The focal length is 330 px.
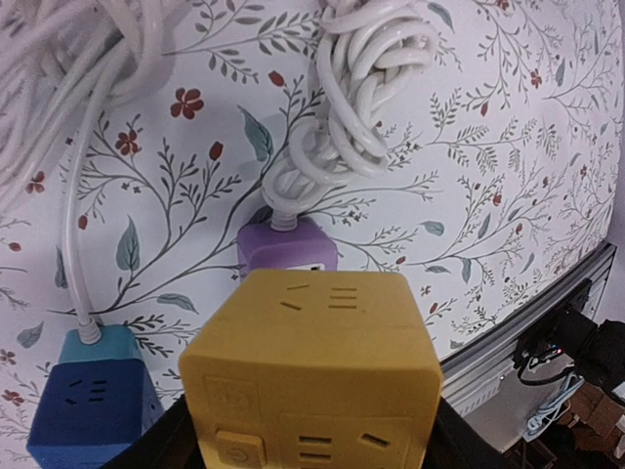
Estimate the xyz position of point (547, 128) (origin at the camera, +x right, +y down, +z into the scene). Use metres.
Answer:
(0.225, -0.095, 0.250)

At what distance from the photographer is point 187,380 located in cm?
6.8

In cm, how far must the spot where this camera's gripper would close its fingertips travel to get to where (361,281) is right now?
4.2

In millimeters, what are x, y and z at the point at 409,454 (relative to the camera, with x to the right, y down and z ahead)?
(24, 54, 65)

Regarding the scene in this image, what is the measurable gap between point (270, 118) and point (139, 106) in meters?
0.069

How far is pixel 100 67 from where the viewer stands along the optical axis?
0.379ft

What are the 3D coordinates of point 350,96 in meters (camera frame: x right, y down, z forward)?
(0.020, -0.064, 0.151)

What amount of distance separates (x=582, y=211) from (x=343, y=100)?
1.266 feet

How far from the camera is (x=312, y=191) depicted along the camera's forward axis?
0.177 meters

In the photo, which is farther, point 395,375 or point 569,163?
point 569,163

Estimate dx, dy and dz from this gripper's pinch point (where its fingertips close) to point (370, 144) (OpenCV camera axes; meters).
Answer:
(0.027, -0.091, 0.053)

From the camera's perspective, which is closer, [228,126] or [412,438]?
[412,438]

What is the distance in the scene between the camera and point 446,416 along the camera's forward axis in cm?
7.0

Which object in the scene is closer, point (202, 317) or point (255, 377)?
point (255, 377)

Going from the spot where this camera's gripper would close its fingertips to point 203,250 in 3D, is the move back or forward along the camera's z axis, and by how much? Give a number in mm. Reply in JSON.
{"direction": "forward", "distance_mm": 89}

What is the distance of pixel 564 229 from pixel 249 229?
36.9cm

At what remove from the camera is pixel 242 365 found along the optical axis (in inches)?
2.55

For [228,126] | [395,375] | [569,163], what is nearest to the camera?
[395,375]

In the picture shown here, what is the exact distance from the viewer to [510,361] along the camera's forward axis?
385 millimetres

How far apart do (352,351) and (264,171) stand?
0.423 ft

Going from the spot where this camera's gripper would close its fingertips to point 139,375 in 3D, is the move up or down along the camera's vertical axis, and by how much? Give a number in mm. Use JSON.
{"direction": "down", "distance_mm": 24}

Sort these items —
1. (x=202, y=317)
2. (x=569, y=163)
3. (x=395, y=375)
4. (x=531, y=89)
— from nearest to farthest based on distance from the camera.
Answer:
1. (x=395, y=375)
2. (x=202, y=317)
3. (x=531, y=89)
4. (x=569, y=163)

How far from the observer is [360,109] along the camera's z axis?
0.474 feet

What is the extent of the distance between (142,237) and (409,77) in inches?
6.39

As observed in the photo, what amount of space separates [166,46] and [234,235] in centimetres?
10.9

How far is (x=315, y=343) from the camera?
71mm

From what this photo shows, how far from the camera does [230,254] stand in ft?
0.619
